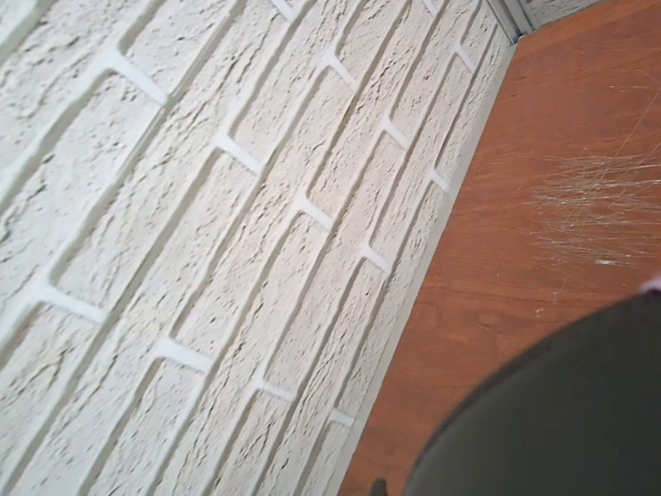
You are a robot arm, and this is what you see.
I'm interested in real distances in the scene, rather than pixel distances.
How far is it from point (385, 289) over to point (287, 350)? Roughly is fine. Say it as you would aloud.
Fourteen centimetres
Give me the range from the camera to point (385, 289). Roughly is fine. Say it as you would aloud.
Fifty centimetres
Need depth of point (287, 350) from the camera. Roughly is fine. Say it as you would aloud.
Forty-four centimetres
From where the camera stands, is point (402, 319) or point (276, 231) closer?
Point (276, 231)
